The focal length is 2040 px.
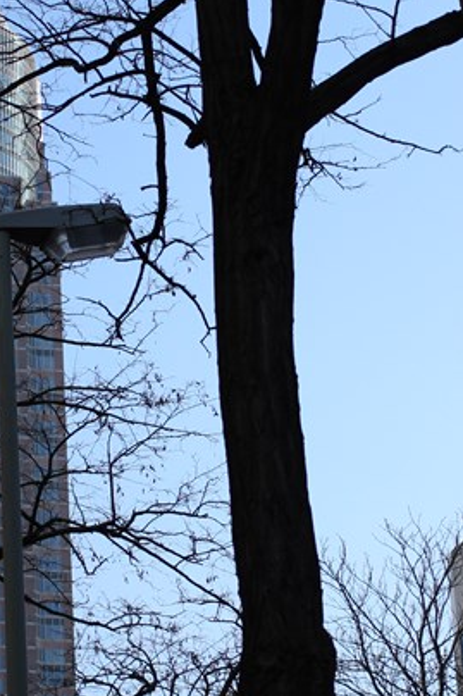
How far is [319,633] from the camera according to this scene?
22.8 feet

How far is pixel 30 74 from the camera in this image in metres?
9.45

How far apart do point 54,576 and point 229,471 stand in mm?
10407

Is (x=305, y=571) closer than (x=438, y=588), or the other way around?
(x=305, y=571)

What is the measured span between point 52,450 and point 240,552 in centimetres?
985

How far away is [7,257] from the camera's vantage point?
34.0ft

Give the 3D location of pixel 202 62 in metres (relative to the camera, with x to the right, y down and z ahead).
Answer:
(-0.12, -1.13, 8.13)

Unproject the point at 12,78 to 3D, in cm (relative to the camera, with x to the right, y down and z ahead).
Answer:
(-109, -134, 1019)

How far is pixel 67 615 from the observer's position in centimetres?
1604

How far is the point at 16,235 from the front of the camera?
10.4 m

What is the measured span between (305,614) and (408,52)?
8.45ft

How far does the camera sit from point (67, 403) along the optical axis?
16.1 metres

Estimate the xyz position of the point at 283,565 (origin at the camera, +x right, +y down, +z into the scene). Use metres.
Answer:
(0.18, 0.75, 7.00)

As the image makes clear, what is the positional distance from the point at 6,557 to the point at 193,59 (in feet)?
7.90

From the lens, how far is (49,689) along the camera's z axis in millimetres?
16477

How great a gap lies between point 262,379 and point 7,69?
3.42 m

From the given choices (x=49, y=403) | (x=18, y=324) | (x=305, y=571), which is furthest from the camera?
(x=18, y=324)

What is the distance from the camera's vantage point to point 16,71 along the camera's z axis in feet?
33.5

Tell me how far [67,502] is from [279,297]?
375 inches

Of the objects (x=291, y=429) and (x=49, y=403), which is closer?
(x=291, y=429)

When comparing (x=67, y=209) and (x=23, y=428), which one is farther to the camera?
(x=23, y=428)

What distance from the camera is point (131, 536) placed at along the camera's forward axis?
16.1 meters

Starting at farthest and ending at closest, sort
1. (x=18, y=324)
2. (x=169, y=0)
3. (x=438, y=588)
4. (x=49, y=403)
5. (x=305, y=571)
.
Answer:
(x=438, y=588) → (x=18, y=324) → (x=49, y=403) → (x=169, y=0) → (x=305, y=571)
